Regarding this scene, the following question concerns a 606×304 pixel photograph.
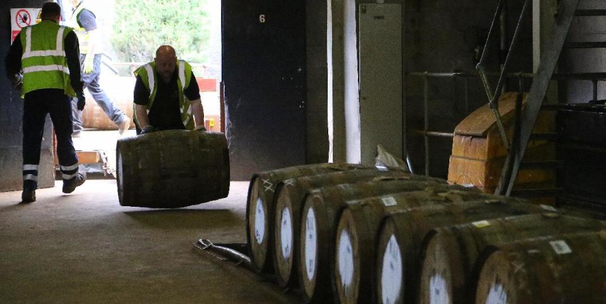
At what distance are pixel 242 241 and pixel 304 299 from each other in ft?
7.22

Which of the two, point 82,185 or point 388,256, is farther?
point 82,185

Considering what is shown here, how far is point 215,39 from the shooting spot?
113 ft

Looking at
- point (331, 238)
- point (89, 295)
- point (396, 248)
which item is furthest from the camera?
point (89, 295)

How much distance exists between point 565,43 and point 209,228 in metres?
3.18

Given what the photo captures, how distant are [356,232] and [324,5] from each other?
24.6 ft

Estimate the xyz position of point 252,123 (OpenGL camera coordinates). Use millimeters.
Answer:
(-611, 345, -11180)

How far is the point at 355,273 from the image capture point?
13.8 feet

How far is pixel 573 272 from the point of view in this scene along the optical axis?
3043 mm

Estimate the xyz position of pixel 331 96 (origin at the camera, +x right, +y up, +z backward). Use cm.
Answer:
(31, 60, -1019)

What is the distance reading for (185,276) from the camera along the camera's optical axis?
588 centimetres

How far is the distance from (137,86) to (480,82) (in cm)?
423

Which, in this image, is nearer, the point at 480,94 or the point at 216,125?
the point at 480,94

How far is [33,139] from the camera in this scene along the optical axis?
934 cm

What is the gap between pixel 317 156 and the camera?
11.4 metres

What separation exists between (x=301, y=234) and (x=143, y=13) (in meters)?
29.6

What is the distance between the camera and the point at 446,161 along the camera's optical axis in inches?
434

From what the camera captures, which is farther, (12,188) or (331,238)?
(12,188)

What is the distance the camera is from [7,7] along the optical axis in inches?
400

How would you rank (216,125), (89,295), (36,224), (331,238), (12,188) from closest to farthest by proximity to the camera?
(331,238)
(89,295)
(36,224)
(12,188)
(216,125)

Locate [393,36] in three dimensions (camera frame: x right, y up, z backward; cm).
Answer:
(94, 120, -966)

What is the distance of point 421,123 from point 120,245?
4.90 m

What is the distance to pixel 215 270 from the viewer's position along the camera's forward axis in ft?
19.8
